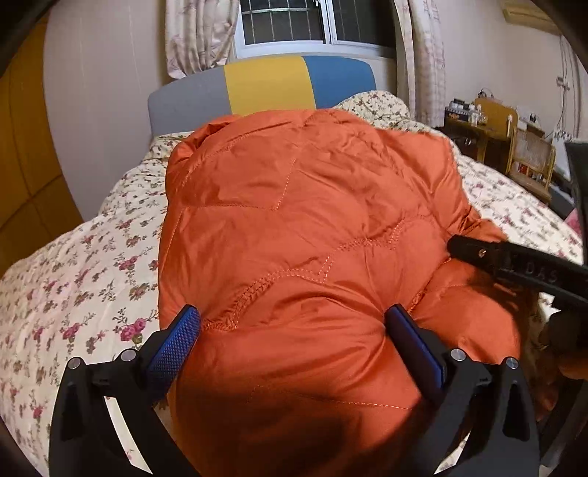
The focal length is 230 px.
Measured from the camera, the spot at x=488, y=263 is 10.2 centimeters away.
Between the spot at x=161, y=159 and the spot at x=222, y=319, the nearer to the camera turns out to be the spot at x=222, y=319.
The nearer to the camera, of the spot at x=155, y=80 and the spot at x=423, y=240, is the spot at x=423, y=240.
As the crow flies, the spot at x=316, y=93 to the spot at x=222, y=319 is 108.6 centimeters.
